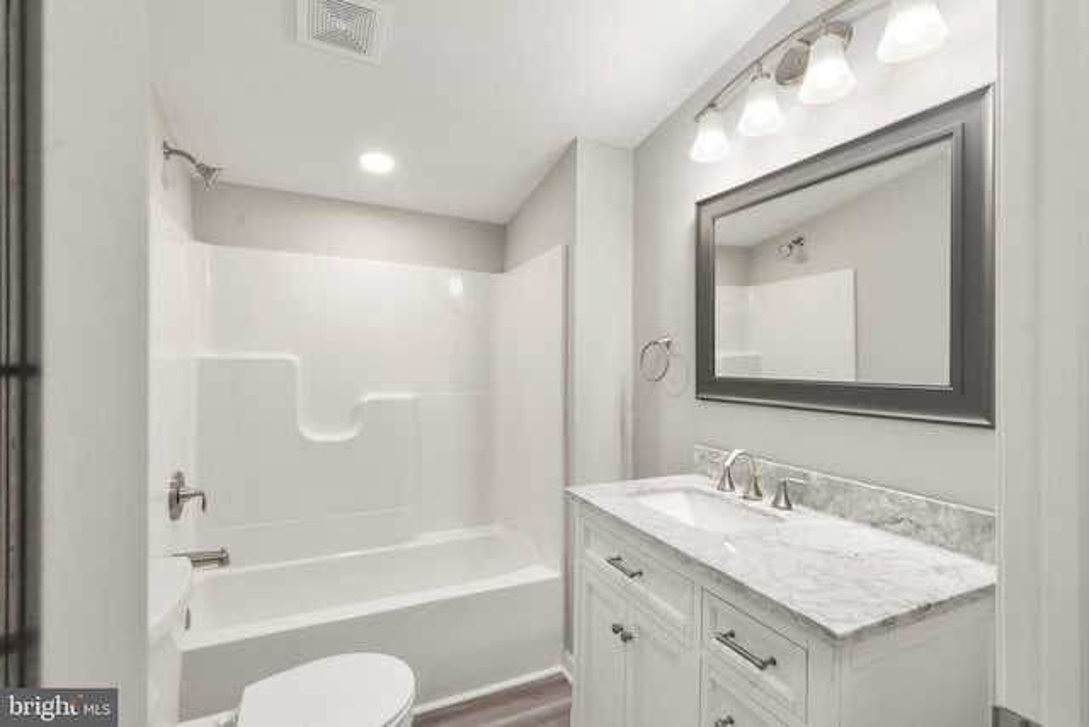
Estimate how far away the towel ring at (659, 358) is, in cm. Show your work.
Edge pixels: (657, 338), (656, 382)
True span ≈ 19.3 cm
Span in the image = √((657 − 656)² + (382 − 338)²) = 44 px
Focal length ≈ 480 px
Depth = focal length × true span / span in the image = 480 × 19.3 / 44 = 210.5 cm
